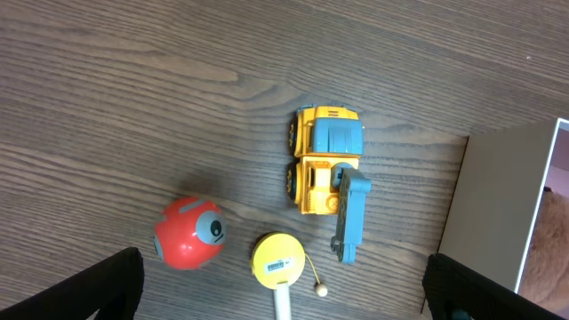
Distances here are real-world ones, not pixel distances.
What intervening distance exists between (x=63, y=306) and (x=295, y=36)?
0.941ft

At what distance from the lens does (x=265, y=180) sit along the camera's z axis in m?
0.281

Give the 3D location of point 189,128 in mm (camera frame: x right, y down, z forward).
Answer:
(-92, -31, 278)

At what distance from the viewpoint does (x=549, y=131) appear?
21.8 cm

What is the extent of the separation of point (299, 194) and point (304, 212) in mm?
17

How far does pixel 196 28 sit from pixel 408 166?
254 millimetres

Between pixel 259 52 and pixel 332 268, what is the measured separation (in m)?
0.225

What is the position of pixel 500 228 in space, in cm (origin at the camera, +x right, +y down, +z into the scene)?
(17.3, 5.4, 23.0)

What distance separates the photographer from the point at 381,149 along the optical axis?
29.4 cm

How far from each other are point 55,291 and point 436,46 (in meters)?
0.359

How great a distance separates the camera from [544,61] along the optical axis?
32.0cm

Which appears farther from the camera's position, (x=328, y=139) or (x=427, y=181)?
(x=427, y=181)

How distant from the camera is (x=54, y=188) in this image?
0.262 m

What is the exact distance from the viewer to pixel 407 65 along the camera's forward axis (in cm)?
30.4

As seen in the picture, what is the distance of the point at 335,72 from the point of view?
295 mm

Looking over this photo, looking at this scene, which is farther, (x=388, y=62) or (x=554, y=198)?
(x=388, y=62)

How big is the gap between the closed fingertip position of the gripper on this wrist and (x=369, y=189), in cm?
12.8

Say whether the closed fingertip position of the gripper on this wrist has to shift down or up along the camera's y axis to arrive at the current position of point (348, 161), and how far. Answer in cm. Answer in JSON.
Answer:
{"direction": "up", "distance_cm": 3.3}

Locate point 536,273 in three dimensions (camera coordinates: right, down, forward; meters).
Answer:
(0.191, 0.086, 0.218)

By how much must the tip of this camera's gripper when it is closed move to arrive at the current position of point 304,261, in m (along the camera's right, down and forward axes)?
(0.019, 0.064, 0.184)

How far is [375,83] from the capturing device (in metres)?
0.299

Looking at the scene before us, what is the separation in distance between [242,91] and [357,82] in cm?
11.8

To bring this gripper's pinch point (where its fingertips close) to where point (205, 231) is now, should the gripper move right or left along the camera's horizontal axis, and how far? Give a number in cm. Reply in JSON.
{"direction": "left", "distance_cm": 6.0}

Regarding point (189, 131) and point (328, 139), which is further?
point (189, 131)

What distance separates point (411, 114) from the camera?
0.985ft
